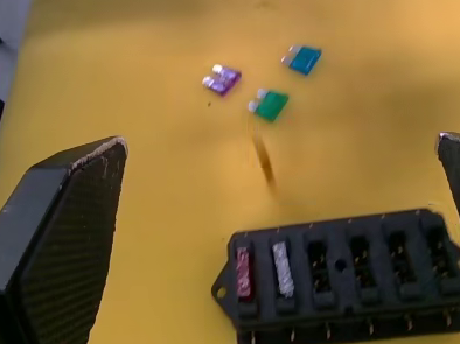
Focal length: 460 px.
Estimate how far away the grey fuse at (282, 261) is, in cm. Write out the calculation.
Actual size ≈ 2.1 cm
Edge pixels: (279, 241), (288, 298)
Apparent size = √((288 - 279)² + (298 - 241)²) = 58 px
Depth = focal length × actual size / apparent size = 460 × 2.1 / 58 = 16.7 cm
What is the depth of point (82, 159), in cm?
8.1
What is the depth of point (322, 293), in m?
0.167
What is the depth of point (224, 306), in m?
0.187
